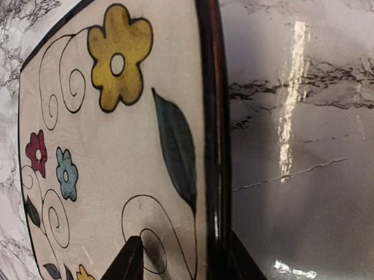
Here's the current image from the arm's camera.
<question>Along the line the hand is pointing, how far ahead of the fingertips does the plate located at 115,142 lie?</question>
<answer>Around 3.2cm forward.</answer>
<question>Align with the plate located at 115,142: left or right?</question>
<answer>Looks like left.</answer>
